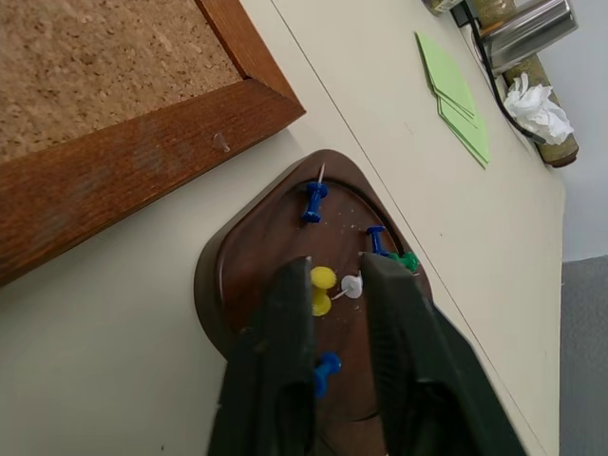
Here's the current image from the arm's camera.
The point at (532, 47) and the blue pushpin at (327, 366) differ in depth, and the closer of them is the blue pushpin at (327, 366).
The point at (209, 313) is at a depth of 9.9 cm.
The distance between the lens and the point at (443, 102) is 31.6 cm.
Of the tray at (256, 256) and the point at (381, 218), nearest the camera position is the tray at (256, 256).
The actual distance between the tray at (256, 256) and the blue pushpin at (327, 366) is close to 3.9 cm.
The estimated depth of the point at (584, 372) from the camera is 45.9 cm.
